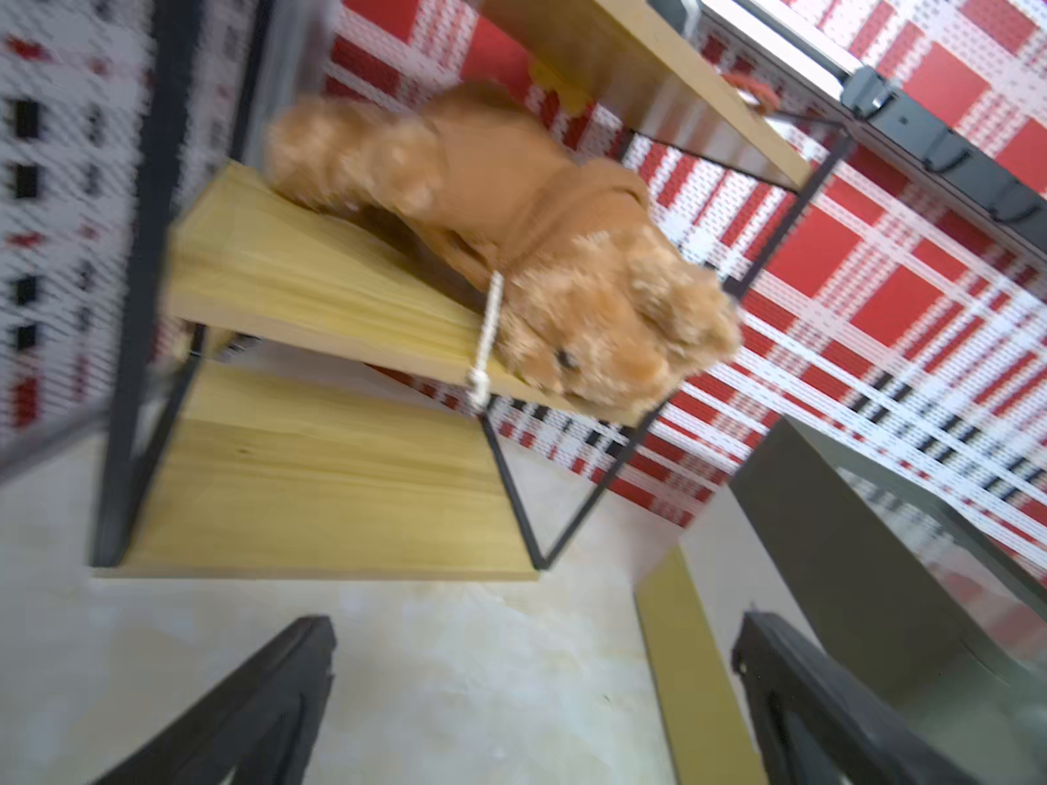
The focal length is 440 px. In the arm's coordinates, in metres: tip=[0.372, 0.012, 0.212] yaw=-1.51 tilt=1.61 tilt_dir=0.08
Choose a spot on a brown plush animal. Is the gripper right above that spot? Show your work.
Brown plush animal: pixel (545, 258)
Going straight down, the gripper lands: below the image
Error right in the image ≈ -0.016 m
Error up in the image ≈ 0.174 m
Image right, in the arm's axes = (cos(yaw), sin(yaw)) = (cos(-1.51), sin(-1.51)) = (0.061, -0.998)
Image up, in the arm's axes = (-sin(yaw), cos(yaw)) = (0.998, 0.061)
Move = error right × image right + error up × image up = -0.016 × (0.061, -0.998) + 0.174 × (0.998, 0.061) = (0.173, 0.027) m
New position = tip + move = (0.372, 0.012) + (0.173, 0.027) = (0.545, 0.039) m
Distance to move = √(0.173² + 0.027²) = 0.175 m
Lined up (within 0.02 m)? 0.175 ≥ 0.02, so no
